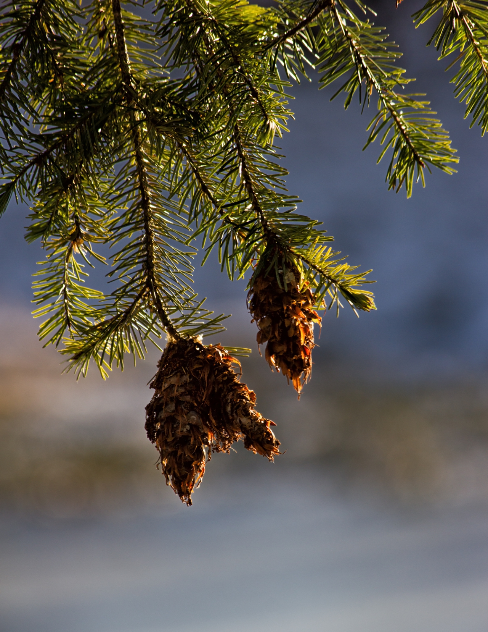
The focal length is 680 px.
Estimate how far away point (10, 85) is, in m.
0.295
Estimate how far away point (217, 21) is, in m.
0.281
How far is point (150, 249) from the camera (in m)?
0.315
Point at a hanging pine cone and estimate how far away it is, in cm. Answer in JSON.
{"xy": [201, 413], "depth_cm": 28.4}
